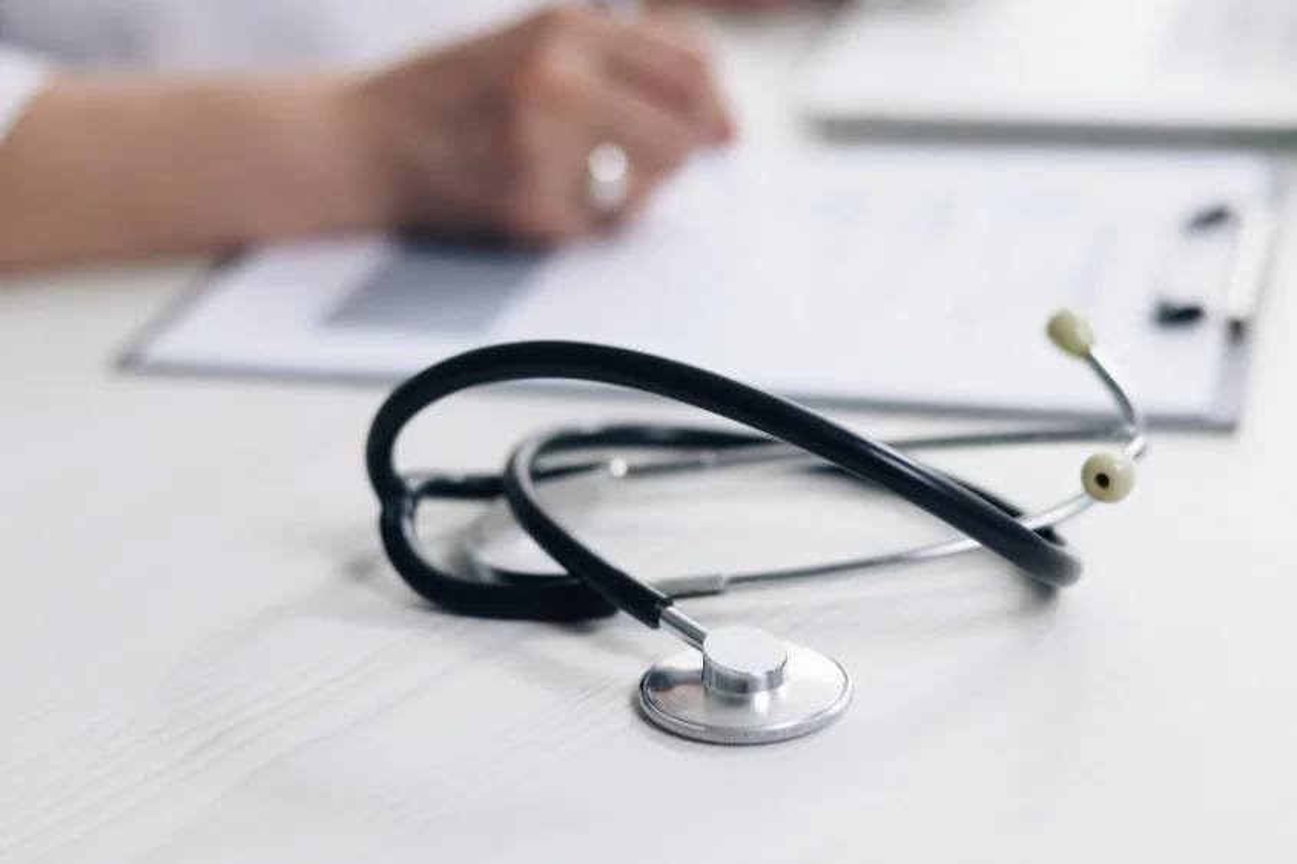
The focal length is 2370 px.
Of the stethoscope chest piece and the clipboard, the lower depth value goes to the stethoscope chest piece.
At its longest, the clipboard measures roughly 33.2 cm.
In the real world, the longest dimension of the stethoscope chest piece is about 4.4 cm.
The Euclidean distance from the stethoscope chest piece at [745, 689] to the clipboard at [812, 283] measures 21.8 cm.
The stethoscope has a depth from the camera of 47.4 cm.
